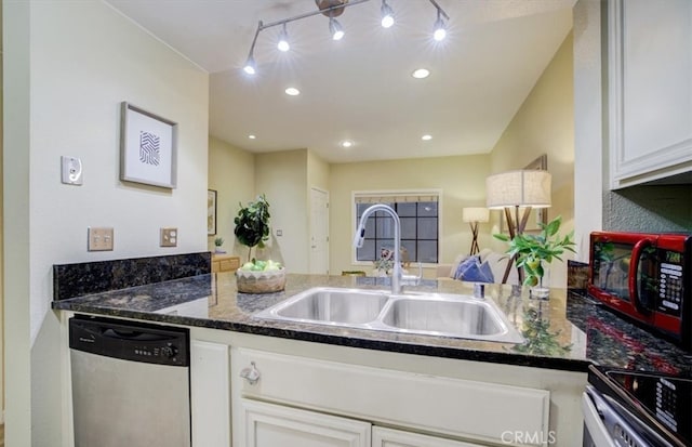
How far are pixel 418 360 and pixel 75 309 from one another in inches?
53.8

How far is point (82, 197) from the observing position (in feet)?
4.45

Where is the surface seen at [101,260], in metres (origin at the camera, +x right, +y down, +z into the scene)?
(-1.17, 0.18, 1.42)

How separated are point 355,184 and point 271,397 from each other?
17.0 ft

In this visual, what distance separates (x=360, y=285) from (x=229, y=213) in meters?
3.51

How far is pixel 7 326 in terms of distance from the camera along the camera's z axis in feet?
4.04

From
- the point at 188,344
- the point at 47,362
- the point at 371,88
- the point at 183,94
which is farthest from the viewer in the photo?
the point at 371,88

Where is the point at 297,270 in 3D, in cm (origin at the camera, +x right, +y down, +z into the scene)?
(-80, 77, 493)

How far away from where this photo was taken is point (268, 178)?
5.12m

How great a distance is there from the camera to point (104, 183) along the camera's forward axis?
1.45 m

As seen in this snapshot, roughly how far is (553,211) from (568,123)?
684 mm

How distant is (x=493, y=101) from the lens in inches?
121

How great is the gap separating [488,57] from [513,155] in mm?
1637

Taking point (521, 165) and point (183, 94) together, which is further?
point (521, 165)

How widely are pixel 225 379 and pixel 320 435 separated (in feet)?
1.18

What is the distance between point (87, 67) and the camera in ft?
4.48

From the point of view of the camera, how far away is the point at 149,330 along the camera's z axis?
107 centimetres

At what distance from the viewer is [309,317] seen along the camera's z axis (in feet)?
4.67

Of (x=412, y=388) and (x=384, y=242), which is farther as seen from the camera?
(x=384, y=242)

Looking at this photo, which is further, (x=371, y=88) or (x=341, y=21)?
(x=371, y=88)

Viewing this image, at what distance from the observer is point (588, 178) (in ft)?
4.27

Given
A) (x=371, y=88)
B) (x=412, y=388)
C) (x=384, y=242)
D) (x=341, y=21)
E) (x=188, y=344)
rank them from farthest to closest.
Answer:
(x=384, y=242), (x=371, y=88), (x=341, y=21), (x=188, y=344), (x=412, y=388)

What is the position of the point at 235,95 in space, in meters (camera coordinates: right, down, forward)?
(-1.11, -1.28, 2.98)
